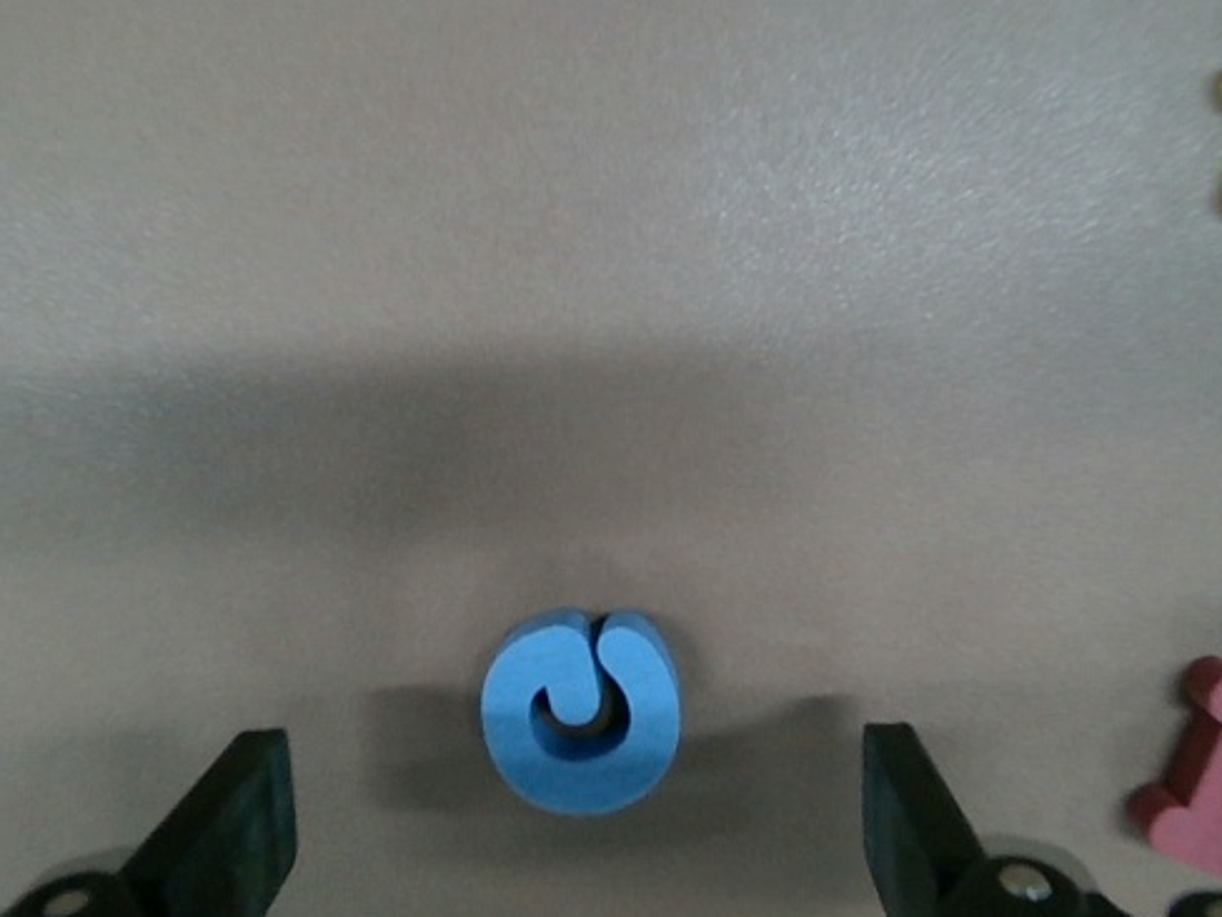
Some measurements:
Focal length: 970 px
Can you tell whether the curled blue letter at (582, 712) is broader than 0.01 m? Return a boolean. True
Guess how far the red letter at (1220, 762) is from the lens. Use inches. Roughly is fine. Looks like 6 in.
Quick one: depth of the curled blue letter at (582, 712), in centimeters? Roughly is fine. Around 15 cm.
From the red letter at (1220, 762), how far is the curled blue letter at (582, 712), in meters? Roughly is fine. About 0.10 m, straight-line.
